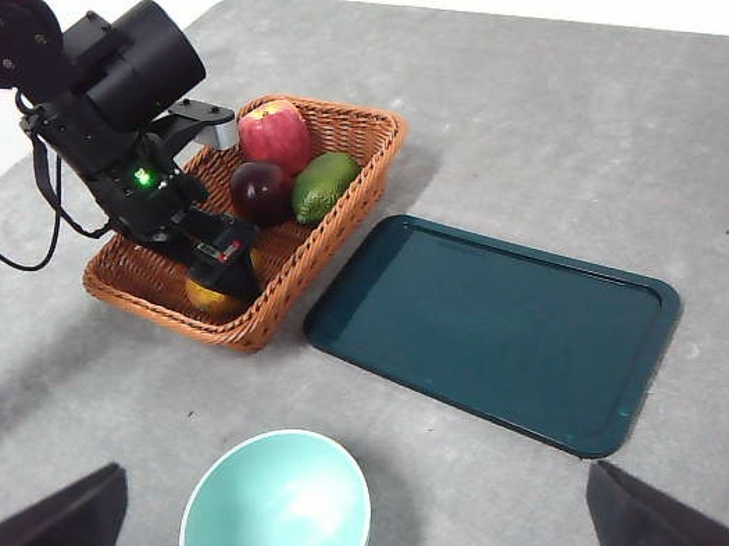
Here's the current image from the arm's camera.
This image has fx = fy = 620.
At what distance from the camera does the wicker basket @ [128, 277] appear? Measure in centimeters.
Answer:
57.4 cm
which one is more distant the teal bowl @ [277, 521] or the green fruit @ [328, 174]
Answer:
the green fruit
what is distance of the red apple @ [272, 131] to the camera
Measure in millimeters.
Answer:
593 mm
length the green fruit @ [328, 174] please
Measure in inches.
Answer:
2.9 in
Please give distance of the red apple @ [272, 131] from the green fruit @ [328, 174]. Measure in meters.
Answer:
0.079 m
